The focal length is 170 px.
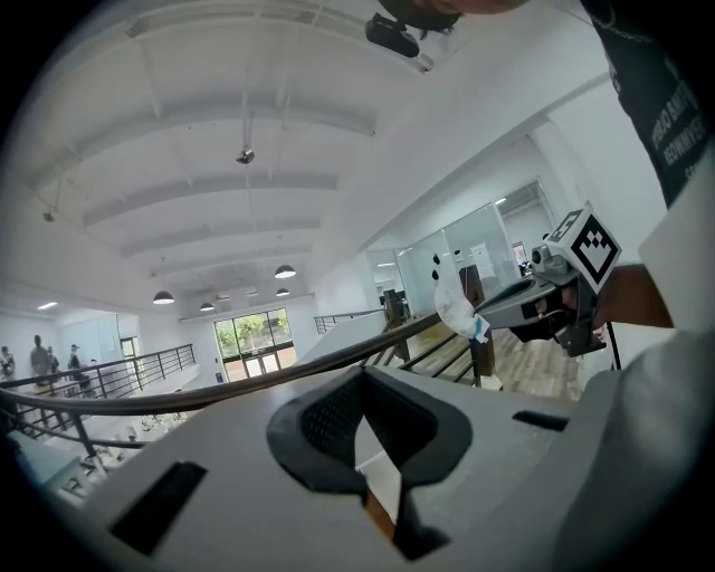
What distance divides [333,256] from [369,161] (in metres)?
2.49

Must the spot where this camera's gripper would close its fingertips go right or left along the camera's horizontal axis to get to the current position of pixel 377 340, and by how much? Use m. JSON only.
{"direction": "right", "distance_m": 0.085}

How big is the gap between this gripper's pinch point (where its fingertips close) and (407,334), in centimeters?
89.8

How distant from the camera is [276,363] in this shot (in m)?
6.26

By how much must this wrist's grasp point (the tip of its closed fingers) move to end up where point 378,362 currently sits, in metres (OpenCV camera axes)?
(0.280, 1.150, 2.327)

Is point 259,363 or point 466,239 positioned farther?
point 259,363

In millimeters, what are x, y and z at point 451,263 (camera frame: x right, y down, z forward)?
(2172, -496, 3658)

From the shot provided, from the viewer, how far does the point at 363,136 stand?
2275 millimetres

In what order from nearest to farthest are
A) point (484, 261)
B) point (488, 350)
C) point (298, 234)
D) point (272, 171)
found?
point (488, 350)
point (272, 171)
point (484, 261)
point (298, 234)

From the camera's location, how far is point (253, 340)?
601.0cm

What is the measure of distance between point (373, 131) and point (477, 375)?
11.397 feet

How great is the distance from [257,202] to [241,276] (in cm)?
386.3

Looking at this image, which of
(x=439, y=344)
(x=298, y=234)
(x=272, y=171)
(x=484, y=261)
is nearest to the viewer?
(x=439, y=344)

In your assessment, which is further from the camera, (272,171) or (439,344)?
(272,171)

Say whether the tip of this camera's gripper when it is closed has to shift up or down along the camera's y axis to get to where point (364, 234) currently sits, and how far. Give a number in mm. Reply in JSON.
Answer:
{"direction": "up", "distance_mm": 961}

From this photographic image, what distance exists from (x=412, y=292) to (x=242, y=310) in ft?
20.46

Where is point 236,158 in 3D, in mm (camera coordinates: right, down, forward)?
(-1311, -1348, 1307)

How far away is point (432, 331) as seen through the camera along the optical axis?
12.851ft

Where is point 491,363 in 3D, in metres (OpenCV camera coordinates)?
(1.387, 0.840, 1.416)

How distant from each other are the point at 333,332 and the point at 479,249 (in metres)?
3.25

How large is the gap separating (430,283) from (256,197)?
4.65 metres

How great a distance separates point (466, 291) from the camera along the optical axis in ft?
5.14

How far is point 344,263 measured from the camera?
4269 mm

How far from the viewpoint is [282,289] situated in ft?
20.82

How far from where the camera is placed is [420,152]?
1.63 m

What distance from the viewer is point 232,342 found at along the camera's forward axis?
5.84 metres

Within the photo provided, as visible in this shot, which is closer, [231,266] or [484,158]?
[484,158]
